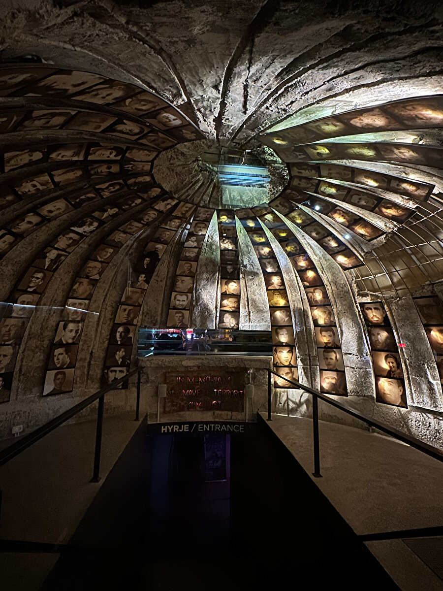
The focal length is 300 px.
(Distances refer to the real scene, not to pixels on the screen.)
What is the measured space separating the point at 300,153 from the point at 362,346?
4.90 metres

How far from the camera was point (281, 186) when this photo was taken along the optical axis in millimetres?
5422

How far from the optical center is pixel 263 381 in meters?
8.14

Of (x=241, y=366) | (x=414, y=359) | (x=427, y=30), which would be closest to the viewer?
(x=427, y=30)

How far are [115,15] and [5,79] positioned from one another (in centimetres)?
125

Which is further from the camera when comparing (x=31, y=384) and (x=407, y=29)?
(x=31, y=384)

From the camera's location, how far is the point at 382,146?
12.2 ft

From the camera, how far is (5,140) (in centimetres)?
352

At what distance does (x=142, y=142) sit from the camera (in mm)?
4086

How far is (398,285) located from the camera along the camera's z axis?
20.4 feet

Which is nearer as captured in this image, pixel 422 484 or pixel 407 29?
pixel 407 29

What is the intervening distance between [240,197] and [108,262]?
357 cm

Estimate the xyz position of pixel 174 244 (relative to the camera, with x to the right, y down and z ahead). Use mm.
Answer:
(-1287, -1409, 8219)

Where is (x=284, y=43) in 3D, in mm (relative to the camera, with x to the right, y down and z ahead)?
(457, -1821, 2170)

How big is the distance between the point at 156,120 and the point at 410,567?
4.88 m

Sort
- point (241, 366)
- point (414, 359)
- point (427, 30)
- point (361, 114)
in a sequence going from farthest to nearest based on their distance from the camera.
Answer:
point (241, 366) > point (414, 359) > point (361, 114) > point (427, 30)

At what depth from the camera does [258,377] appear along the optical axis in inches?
322

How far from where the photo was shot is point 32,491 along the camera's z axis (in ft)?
11.3

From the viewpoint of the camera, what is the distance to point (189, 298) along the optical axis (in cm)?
858

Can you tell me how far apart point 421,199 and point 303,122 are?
242 centimetres

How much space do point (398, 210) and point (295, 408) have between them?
531 centimetres

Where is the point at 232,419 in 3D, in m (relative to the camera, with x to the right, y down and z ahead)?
(0.29, 3.31, 7.99)

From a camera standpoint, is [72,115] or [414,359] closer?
[72,115]
